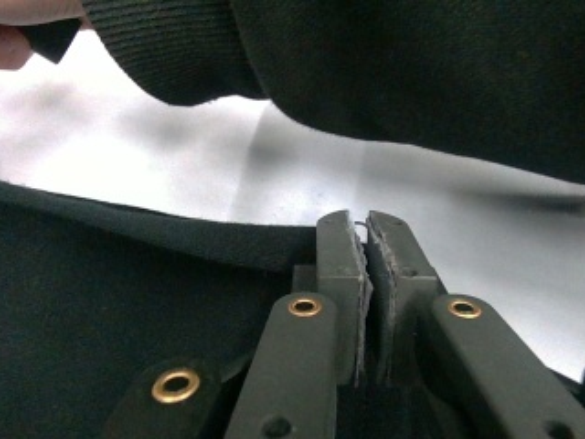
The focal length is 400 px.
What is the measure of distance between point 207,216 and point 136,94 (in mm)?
91

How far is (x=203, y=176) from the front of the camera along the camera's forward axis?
0.624ft

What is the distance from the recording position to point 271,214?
0.178 meters

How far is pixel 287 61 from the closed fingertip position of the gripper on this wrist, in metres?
0.055

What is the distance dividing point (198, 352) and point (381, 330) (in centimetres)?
7.6

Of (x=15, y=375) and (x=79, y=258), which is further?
(x=79, y=258)

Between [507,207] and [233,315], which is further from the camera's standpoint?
[507,207]

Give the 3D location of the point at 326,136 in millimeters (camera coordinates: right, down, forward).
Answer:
(18, -42, 202)

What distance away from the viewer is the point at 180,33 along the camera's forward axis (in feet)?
0.377

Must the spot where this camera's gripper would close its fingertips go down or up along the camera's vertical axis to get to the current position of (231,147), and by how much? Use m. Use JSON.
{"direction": "up", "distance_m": 0.043}

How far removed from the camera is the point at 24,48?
16.2 cm

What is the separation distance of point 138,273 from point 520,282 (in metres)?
0.155

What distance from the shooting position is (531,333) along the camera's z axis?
0.145m

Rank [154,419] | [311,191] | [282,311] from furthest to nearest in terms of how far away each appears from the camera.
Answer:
[311,191] > [282,311] > [154,419]

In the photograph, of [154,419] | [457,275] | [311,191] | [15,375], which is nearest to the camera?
[154,419]

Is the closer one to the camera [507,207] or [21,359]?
[21,359]

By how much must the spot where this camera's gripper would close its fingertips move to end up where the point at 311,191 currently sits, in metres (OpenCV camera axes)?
(-0.009, -0.021, 0.072)

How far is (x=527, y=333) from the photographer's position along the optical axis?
145 millimetres

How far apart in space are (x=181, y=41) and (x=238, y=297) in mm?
90

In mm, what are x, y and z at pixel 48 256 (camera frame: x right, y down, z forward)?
(-98, 15, 168)

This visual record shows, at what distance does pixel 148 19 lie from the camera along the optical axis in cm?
11.4

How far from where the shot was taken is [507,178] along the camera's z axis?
0.603 ft

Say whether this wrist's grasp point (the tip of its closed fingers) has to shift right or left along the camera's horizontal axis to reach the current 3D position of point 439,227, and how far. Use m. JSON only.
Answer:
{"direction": "right", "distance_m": 0.047}

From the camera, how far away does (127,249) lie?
0.554ft

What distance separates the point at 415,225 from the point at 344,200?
3.4cm

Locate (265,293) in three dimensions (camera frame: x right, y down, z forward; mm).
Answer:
(-10, 29, 155)

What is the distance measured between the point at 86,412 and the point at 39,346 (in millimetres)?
31
